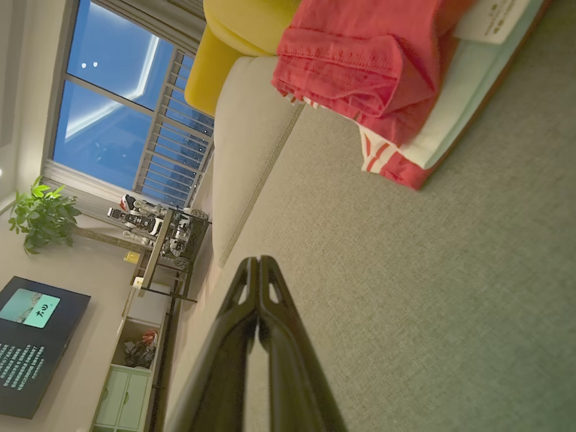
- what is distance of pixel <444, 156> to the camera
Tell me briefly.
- 0.17m from the camera.
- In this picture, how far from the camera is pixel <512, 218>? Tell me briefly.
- 0.14m.
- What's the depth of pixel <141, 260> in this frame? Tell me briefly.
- Around 3.04m.
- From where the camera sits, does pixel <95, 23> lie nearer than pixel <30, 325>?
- No
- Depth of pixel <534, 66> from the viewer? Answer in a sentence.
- Its depth is about 0.15m.
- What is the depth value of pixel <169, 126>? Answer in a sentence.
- I'd say 3.59m.
